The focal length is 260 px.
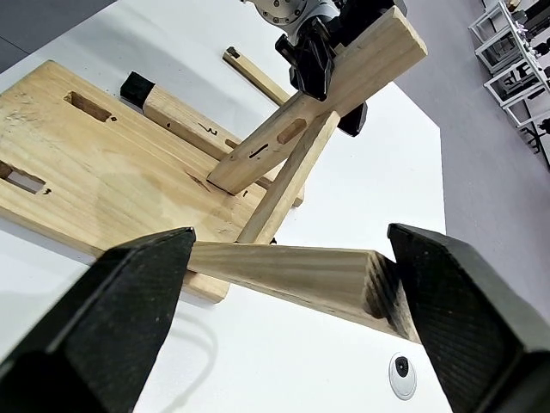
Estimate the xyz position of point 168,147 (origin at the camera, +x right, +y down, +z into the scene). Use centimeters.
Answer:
(-12.2, -7.5, 27.3)

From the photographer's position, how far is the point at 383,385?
325 mm

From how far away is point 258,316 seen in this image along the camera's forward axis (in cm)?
27.8

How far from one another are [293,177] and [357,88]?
80 millimetres

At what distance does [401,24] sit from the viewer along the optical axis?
161mm

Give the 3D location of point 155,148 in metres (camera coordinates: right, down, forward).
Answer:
(-0.132, -0.072, 0.264)

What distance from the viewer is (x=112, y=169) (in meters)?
0.234

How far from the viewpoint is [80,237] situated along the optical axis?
0.207 m

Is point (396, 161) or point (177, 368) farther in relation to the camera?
point (396, 161)

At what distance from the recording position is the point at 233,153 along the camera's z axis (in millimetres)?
257

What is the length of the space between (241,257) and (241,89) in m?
0.332

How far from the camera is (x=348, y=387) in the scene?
0.989ft

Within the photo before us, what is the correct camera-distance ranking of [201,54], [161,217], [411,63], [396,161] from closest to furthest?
[411,63], [161,217], [201,54], [396,161]

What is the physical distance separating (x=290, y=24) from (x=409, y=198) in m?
0.368

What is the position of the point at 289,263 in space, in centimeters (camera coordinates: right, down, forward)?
(0.2, 1.7, 10.0)

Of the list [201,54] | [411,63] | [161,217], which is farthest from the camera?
[201,54]

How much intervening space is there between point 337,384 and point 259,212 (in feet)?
0.755

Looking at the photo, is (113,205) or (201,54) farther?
(201,54)

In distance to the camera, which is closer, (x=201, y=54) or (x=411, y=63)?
(x=411, y=63)

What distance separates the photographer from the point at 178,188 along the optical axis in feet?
0.858

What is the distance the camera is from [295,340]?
0.290 metres

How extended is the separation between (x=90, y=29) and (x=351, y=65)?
12.14 inches

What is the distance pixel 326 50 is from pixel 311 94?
1.22 inches
